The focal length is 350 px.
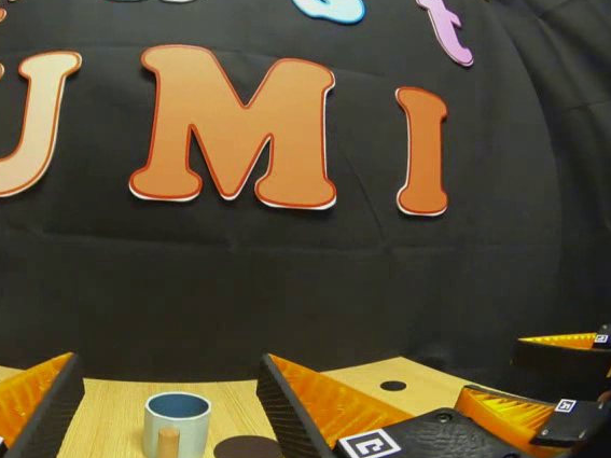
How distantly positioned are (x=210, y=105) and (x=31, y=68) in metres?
0.330

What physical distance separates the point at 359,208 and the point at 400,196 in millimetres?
103

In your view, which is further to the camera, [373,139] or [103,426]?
[373,139]

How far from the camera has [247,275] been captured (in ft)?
1.897

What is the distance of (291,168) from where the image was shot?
0.582 meters

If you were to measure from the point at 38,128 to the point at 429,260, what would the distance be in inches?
32.86

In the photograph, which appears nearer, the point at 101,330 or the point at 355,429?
the point at 355,429

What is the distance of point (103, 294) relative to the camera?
0.480 meters

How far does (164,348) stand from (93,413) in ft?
0.611

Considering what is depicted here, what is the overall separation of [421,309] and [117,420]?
0.671 m

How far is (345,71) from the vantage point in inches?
24.94

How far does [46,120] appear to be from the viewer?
0.408m

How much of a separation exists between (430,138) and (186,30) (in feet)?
1.832

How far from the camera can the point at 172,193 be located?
1.658ft

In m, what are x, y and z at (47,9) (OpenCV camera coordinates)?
(-0.424, -0.480, 0.380)

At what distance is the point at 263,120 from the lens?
0.555m

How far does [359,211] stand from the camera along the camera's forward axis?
2.172 feet

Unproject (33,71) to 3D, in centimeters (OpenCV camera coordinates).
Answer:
(-42.8, -31.1, 38.6)

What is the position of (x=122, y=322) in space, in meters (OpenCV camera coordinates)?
(-0.292, 0.187, 0.498)

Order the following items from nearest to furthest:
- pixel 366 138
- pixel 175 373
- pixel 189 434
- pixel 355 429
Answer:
pixel 355 429 < pixel 189 434 < pixel 175 373 < pixel 366 138

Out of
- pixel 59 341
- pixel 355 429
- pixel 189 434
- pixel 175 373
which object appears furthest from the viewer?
pixel 175 373

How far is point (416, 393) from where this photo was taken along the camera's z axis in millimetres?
580

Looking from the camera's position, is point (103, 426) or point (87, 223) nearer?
point (103, 426)
